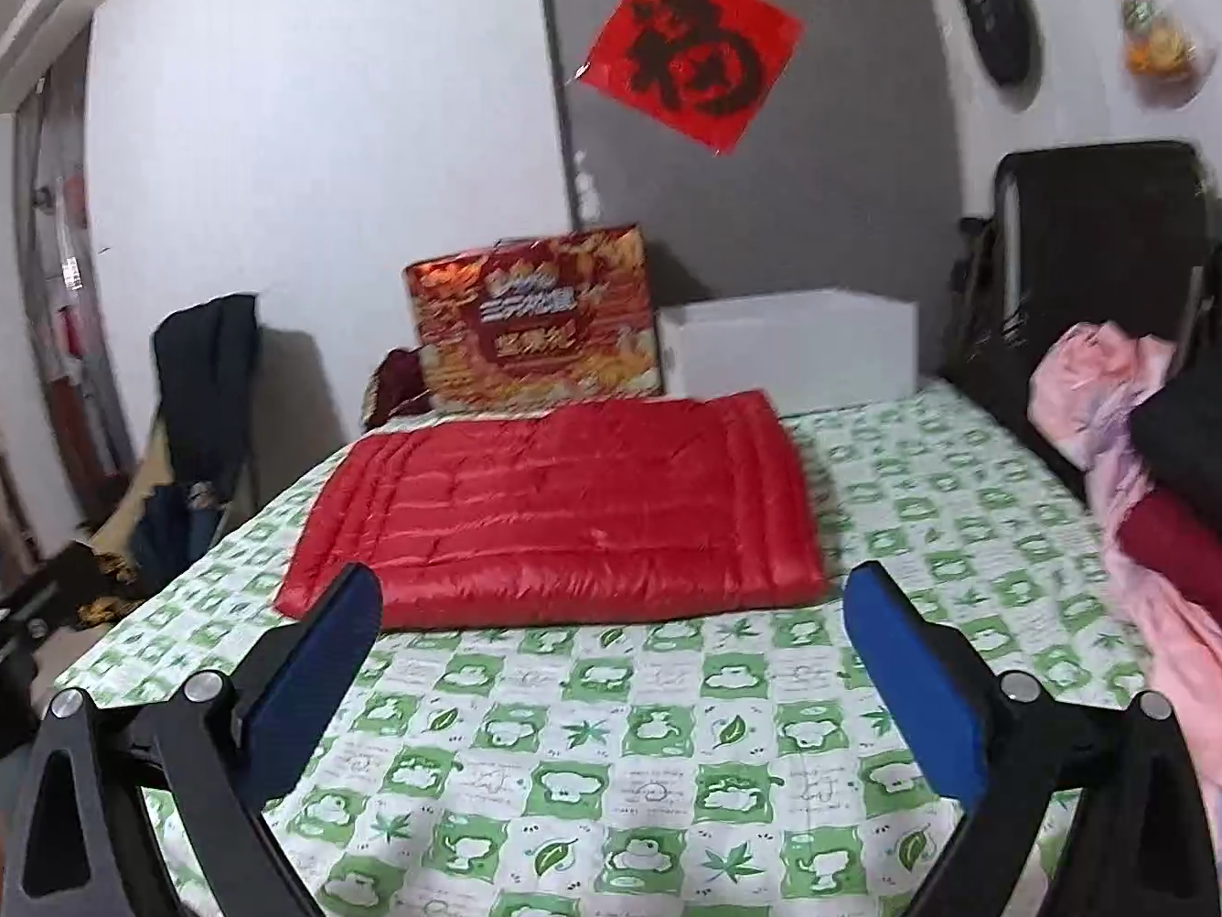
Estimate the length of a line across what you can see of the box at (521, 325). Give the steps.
Actual size ≈ 38.3 cm
Edges: (419, 340), (652, 308)
Apparent size = √((652 − 419)² + (340 − 308)²) = 235 px
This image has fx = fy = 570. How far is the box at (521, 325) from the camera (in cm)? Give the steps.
Depth = focal length × actual size / apparent size = 570 × 38.3 / 235 = 92.9 cm
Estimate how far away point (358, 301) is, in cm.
108.6
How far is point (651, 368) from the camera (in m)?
0.891
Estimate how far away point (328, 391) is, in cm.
116.5
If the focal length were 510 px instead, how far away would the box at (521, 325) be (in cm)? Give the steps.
Depth = focal length × actual size / apparent size = 510 × 38.3 / 235 = 83.1 cm
